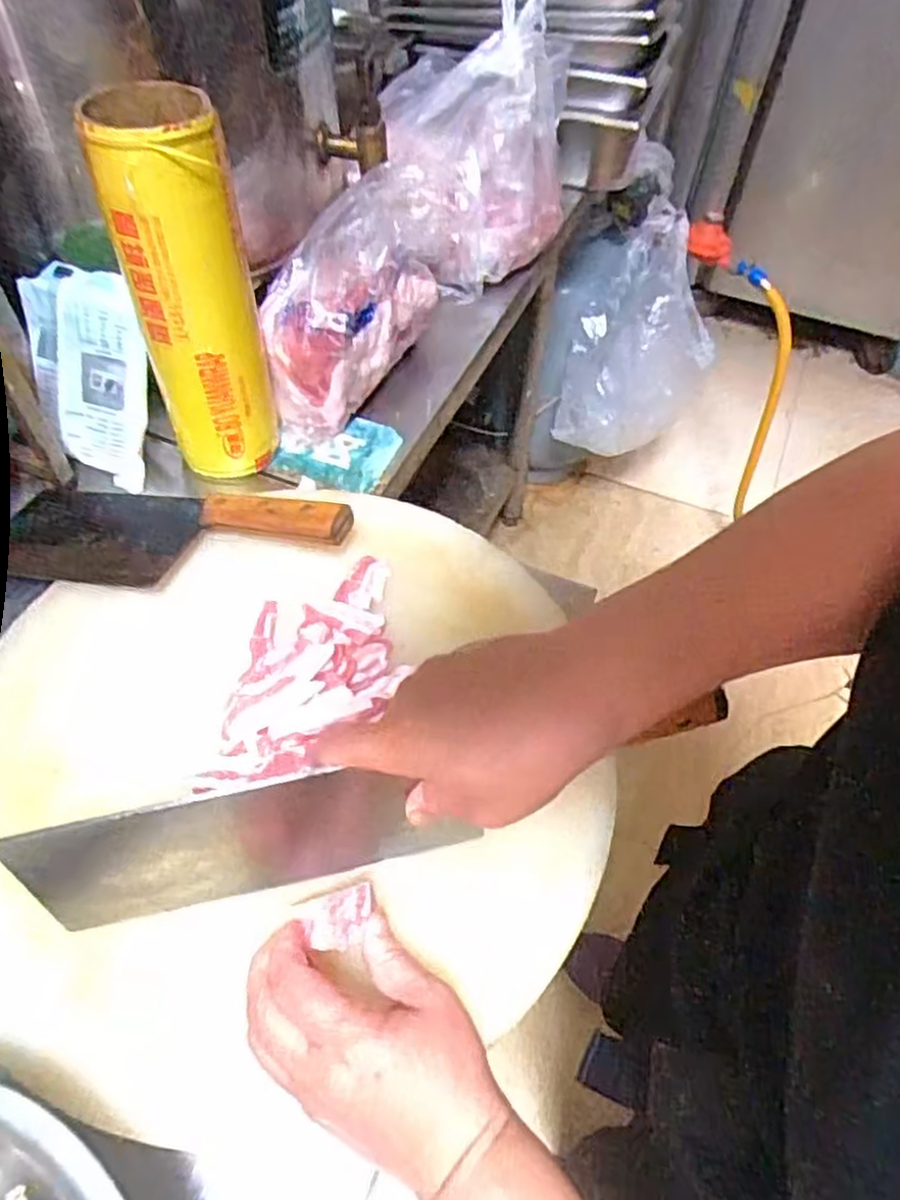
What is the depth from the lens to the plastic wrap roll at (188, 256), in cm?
55.5
